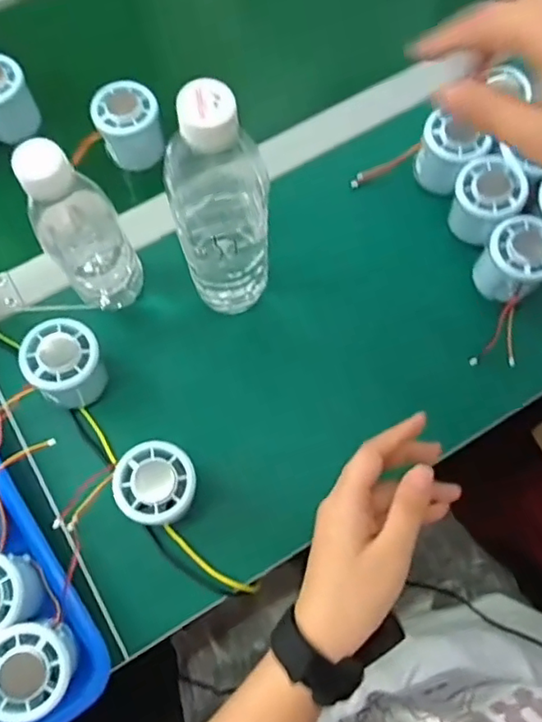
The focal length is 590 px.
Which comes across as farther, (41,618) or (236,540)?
(236,540)

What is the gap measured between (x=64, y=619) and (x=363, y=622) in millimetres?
214

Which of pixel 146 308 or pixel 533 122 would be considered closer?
pixel 533 122

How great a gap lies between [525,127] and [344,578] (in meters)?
0.253

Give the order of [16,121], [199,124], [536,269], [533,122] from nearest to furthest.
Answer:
[533,122] → [199,124] → [536,269] → [16,121]

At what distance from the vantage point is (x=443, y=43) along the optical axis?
0.282m

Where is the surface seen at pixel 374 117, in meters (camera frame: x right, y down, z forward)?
(0.093, -0.217, 0.524)

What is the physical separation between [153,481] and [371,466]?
156 millimetres

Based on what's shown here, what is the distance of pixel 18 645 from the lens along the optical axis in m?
0.375

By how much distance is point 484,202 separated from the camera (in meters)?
0.488

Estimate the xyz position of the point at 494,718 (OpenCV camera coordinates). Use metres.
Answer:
(0.123, 0.196, 0.322)

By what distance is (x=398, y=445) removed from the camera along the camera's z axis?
1.215 ft

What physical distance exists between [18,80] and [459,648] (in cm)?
63.3

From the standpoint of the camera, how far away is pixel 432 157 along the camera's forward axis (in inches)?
20.48

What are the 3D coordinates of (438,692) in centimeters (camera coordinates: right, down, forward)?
(11.7, 23.0, 40.8)

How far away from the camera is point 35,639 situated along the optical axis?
1.250 ft

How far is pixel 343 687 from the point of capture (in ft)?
1.113

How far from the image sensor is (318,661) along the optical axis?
1.077ft

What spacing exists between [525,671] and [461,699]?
13.9cm

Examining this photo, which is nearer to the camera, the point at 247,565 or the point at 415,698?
the point at 415,698

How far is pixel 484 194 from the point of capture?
488mm

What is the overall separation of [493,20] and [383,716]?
0.401 meters

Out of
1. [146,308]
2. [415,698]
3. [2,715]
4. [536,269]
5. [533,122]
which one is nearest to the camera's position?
[533,122]
